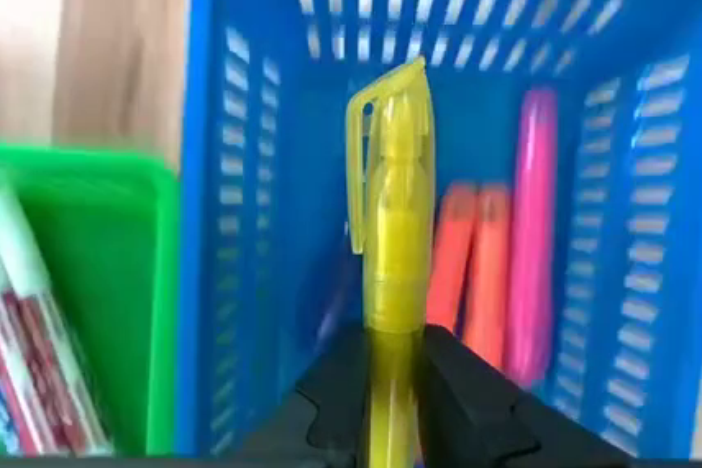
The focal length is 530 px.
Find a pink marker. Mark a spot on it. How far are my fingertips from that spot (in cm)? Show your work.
Where the fingertips would meet: pixel (401, 353), depth: about 11.0 cm
Pink marker: pixel (528, 329), depth: about 15.9 cm
Ahead = object depth - fingertip depth = 15.9 - 11.0 = 4.9 cm
Right of the fingertips: about 4.3 cm
Down from the fingertips: about 0.2 cm
Total distance = sqrt(ahead^2 + right^2 + down^2) = sqrt(4.9^2 + 4.3^2 + 0.2^2) = 6.5 cm
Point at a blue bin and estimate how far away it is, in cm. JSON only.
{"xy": [622, 30], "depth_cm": 12.8}
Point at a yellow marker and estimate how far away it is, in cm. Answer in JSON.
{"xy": [389, 220], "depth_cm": 9.0}
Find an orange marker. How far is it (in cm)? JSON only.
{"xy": [487, 288], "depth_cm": 15.8}
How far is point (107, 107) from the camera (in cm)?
16.9
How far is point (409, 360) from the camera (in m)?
0.097
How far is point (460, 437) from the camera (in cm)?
7.2
